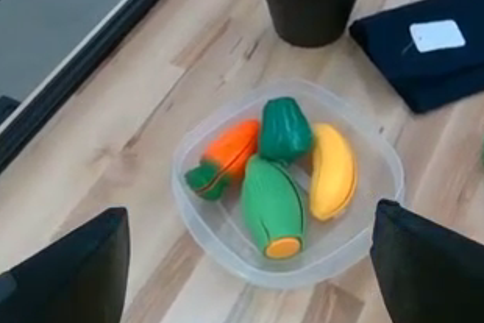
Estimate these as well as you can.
The yellow banana at (336,175) — how wide is it in reality in mm?
37

longest dimension the yellow banana at (336,175)
Measure in mm.
78

Let me know the depth of the yellow banana at (336,175). Measure in mm.
422

